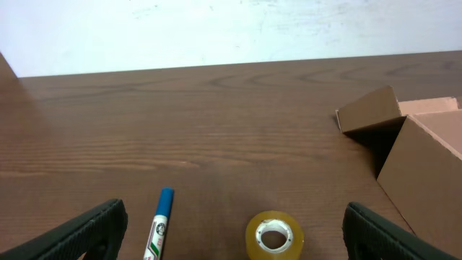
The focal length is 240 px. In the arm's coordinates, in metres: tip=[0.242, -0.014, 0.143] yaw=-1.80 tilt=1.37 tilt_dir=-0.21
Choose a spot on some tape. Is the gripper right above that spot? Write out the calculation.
Tape: pixel (271, 221)
Going straight down, the gripper lands: below the picture
Error right in the picture ≈ 0.032 m
Error up in the picture ≈ 0.077 m
Picture right, in the arm's axes = (cos(yaw), sin(yaw)) = (cos(-1.80), sin(-1.80)) = (-0.227, -0.974)
Picture up, in the arm's axes = (-sin(yaw), cos(yaw)) = (0.974, -0.227)
Move = error right · picture right + error up · picture up = 0.032 · (-0.227, -0.974) + 0.077 · (0.974, -0.227) = (0.068, -0.049) m
Target = tip + move = (0.242, -0.014) + (0.068, -0.049) = (0.310, -0.063) m
Distance to move = √(0.068² + (-0.049)²) = 0.084 m
Lined up (within 0.02 m)? 0.084 ≥ 0.02, so no
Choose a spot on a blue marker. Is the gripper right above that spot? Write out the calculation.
Blue marker: pixel (164, 201)
Going straight down, the gripper lands: below the picture
Error right in the picture ≈ -0.087 m
Error up in the picture ≈ 0.108 m
Picture right, in the arm's axes = (cos(yaw), sin(yaw)) = (cos(-1.80), sin(-1.80)) = (-0.227, -0.974)
Picture up, in the arm's axes = (-sin(yaw), cos(yaw)) = (0.974, -0.227)
Move = error right · picture right + error up · picture up = -0.087 · (-0.227, -0.974) + 0.108 · (0.974, -0.227) = (0.125, 0.060) m
Target = tip + move = (0.242, -0.014) + (0.125, 0.060) = (0.367, 0.046) m
Distance to move = √(0.125² + 0.060²) = 0.139 m
Lined up (within 0.02 m)? 0.139 ≥ 0.02, so no
